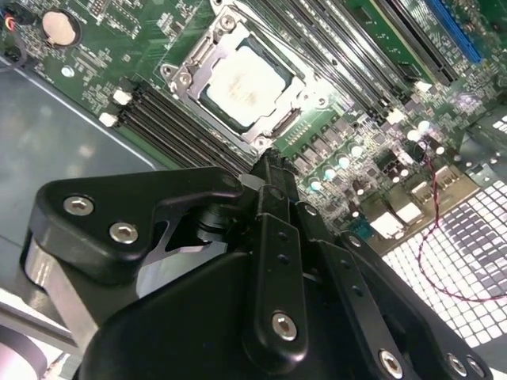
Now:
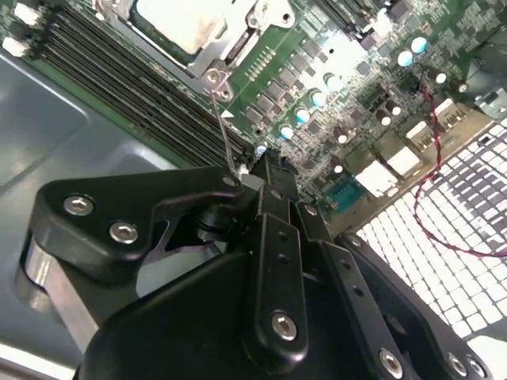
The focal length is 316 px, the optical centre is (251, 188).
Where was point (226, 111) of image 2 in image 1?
hidden
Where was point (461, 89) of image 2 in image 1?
[455, 159]
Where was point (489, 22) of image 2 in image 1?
[478, 109]
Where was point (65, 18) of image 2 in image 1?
[146, 96]
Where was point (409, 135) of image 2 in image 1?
[413, 191]
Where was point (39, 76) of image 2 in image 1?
[119, 137]
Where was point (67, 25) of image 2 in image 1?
[147, 101]
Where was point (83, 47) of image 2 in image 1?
[158, 116]
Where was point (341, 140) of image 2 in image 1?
[359, 193]
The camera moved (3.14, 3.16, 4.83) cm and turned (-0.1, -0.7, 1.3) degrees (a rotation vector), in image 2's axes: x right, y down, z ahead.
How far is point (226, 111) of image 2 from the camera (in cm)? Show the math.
In image 1: hidden, so can't triangulate
Estimated depth: about 20.3 cm
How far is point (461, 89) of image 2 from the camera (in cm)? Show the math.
In image 1: (455, 159)
Lens distortion: small
Without the rotation = (455, 159) rotated by (0.1, 0.7, -1.3) degrees = (460, 154)
Shift in y = 154 - 89 = 65 px
Pixels from centre = 154 - 188 = -34 px
Depth = (focal length * move down - pixels from centre * move ahead) / shift = (316 * 3.16 - (-34) * 4.83) / 65 = (998.56 - (-164.22)) / 65 = 1162.78 / 65 = 17.9 cm
